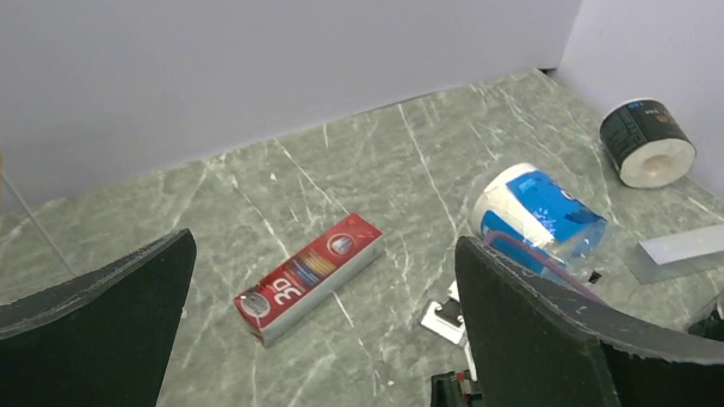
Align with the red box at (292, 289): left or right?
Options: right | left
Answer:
left
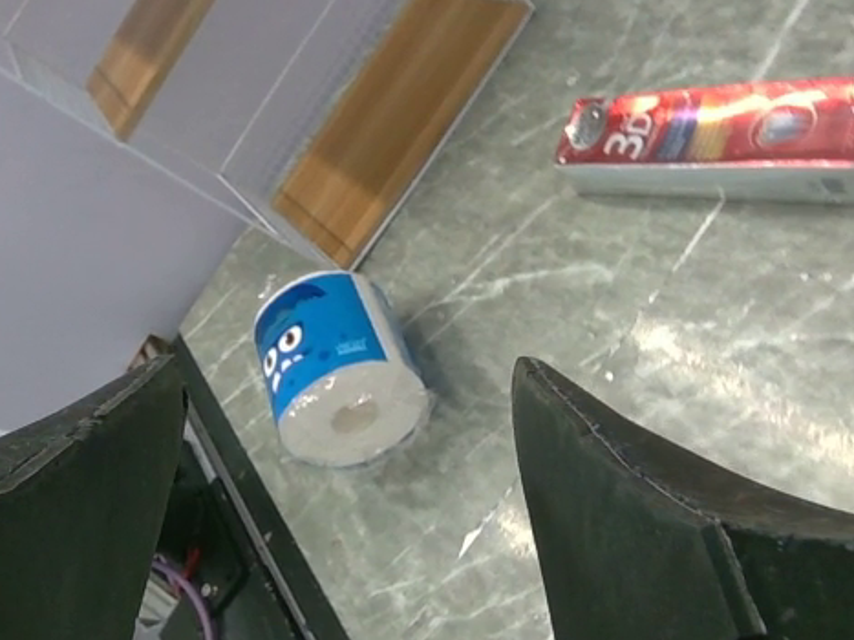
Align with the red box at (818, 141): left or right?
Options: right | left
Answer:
right
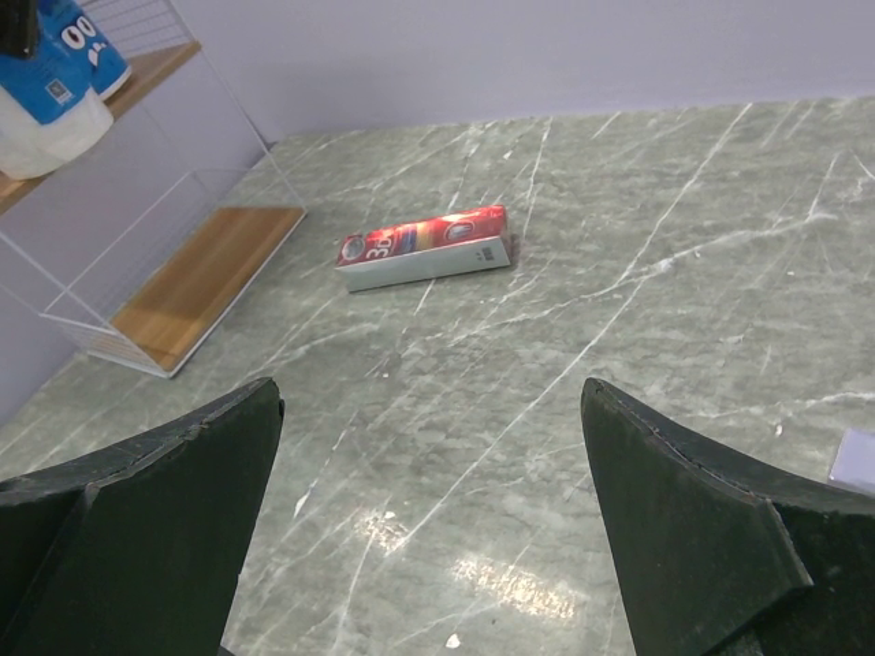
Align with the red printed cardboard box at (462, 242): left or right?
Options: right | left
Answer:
right
